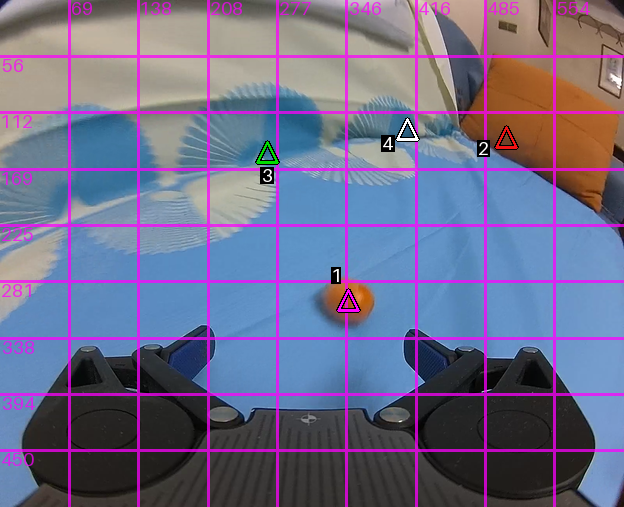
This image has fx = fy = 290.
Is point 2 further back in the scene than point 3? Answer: yep
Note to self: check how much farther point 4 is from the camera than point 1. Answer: Estimated 40cm.
